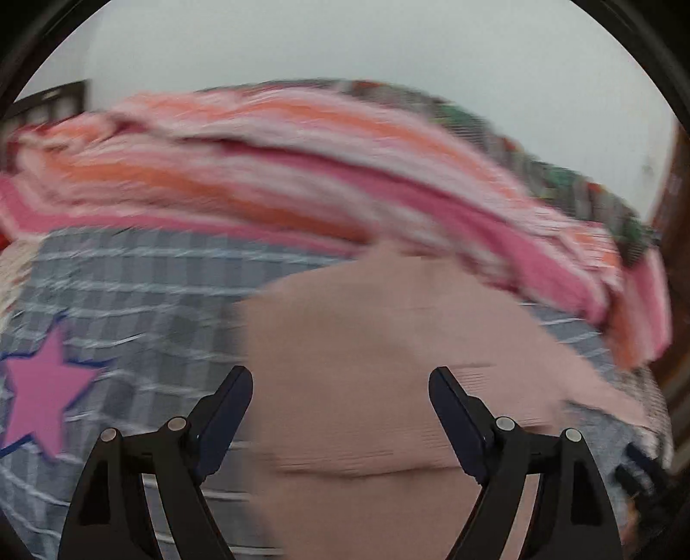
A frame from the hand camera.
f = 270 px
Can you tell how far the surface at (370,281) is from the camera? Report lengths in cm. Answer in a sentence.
The distance between the lens and the surface at (370,281) is 28.3 centimeters.
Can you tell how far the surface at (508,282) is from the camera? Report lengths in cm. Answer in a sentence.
The distance between the lens and the surface at (508,282) is 36.5 centimeters.
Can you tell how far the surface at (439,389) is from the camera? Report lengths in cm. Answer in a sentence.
The distance between the lens and the surface at (439,389) is 9.8 centimeters.
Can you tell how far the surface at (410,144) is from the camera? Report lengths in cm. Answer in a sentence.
The distance between the lens and the surface at (410,144) is 30.4 centimeters.
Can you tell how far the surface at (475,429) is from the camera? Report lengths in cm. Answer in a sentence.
The distance between the lens and the surface at (475,429) is 6.8 centimeters.
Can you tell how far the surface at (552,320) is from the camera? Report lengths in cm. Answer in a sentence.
The distance between the lens and the surface at (552,320) is 34.2 centimeters.
